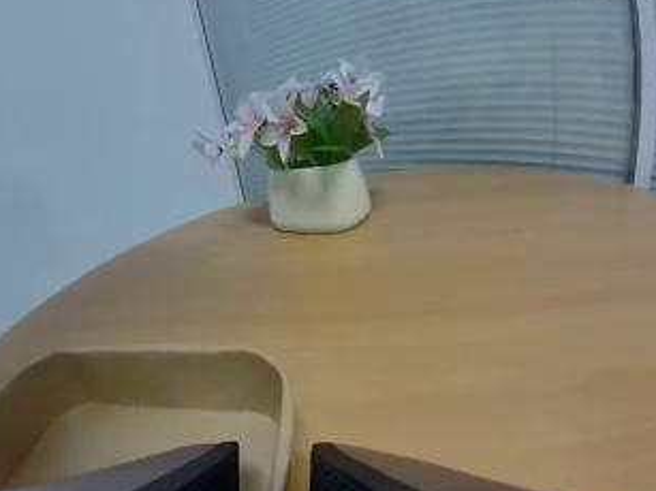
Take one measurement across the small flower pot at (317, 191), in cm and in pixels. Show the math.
True span ≈ 12.4 cm
Opposite edges: (268, 206), (369, 190)
Apparent span = √((369 − 268)² + (206 − 190)²) = 102 px
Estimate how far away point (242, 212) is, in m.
0.54
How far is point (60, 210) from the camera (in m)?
0.85
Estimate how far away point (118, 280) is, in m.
0.35
